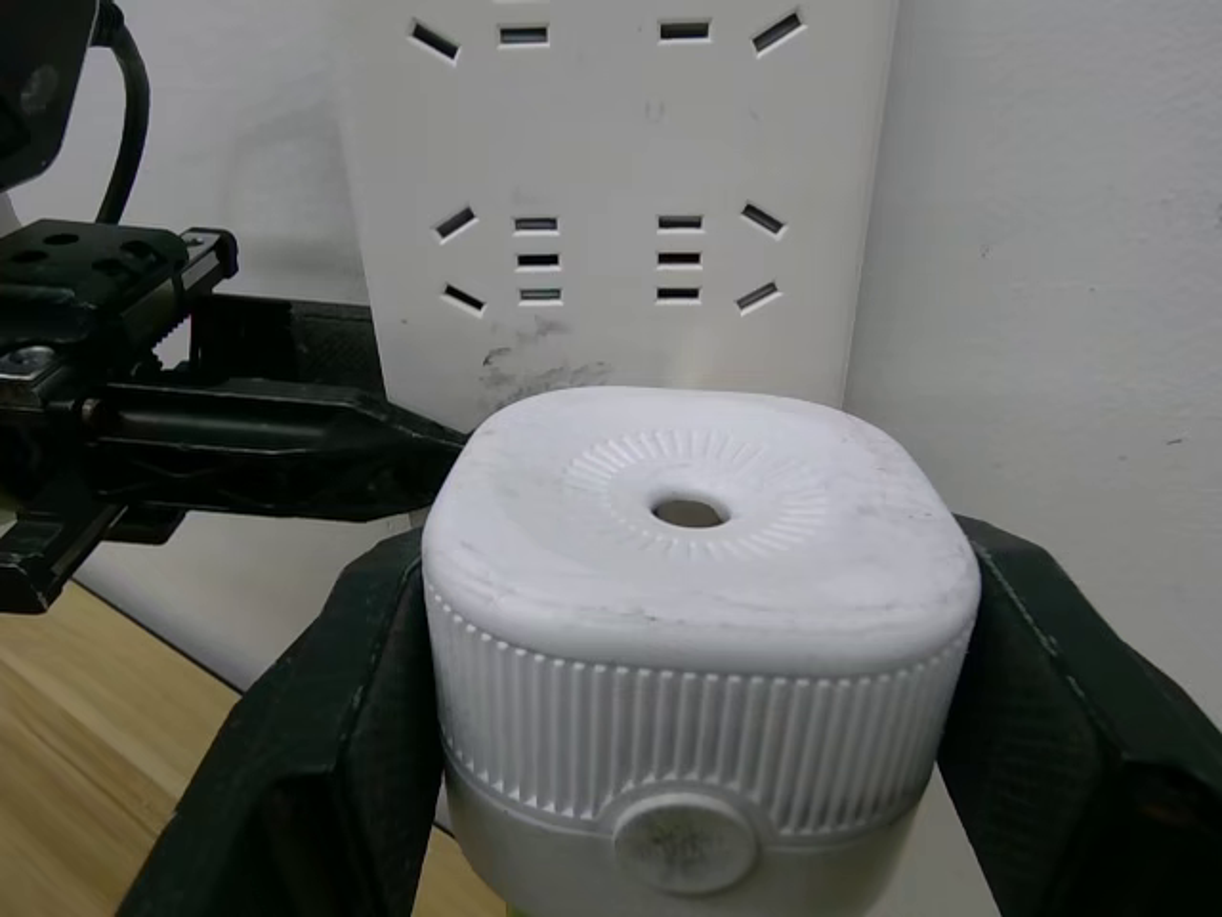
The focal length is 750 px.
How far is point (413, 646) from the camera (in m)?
0.074
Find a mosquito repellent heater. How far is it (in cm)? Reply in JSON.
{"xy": [686, 572], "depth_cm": 6.8}
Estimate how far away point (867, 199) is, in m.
0.108
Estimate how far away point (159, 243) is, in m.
0.144
